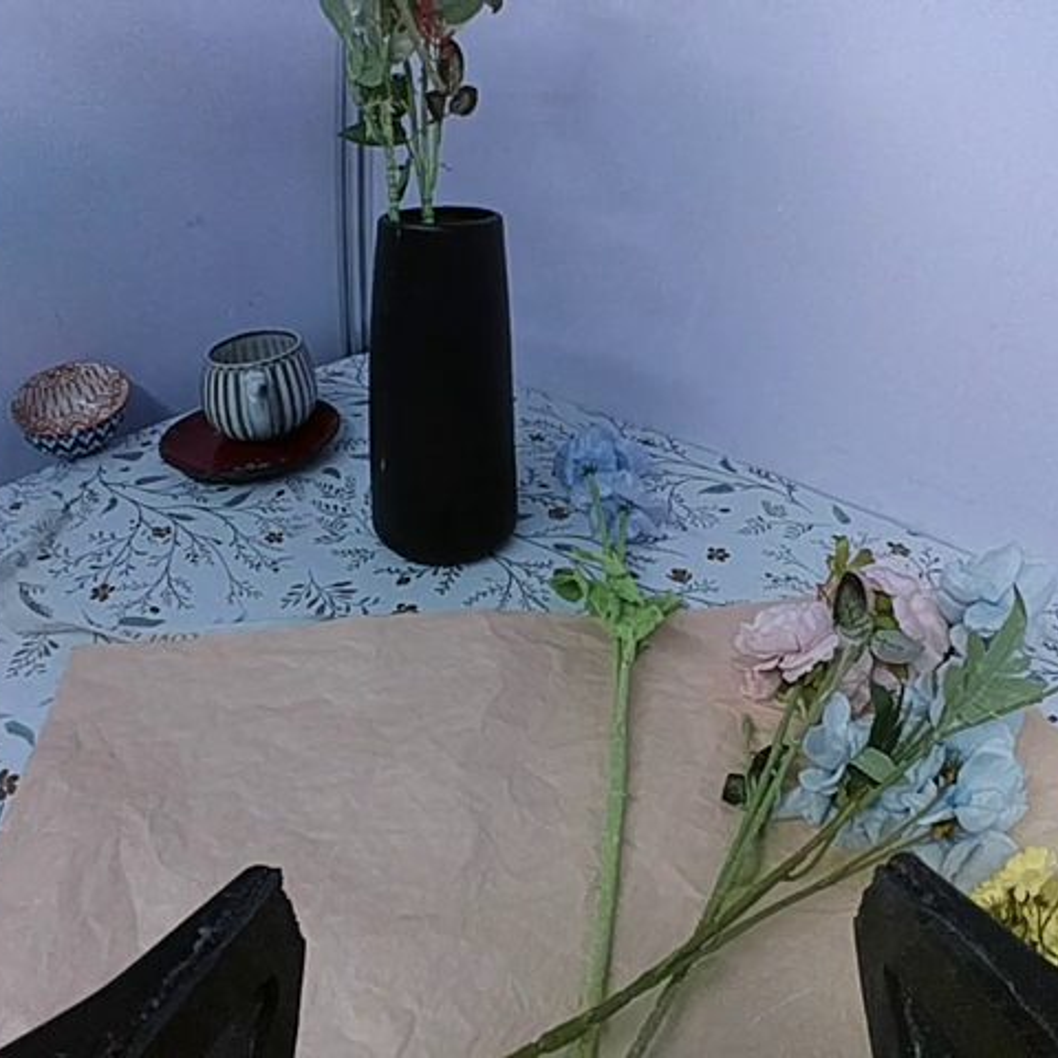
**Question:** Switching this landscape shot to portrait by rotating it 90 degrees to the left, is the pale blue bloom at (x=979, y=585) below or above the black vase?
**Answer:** above

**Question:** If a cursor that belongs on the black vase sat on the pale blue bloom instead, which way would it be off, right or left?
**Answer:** right

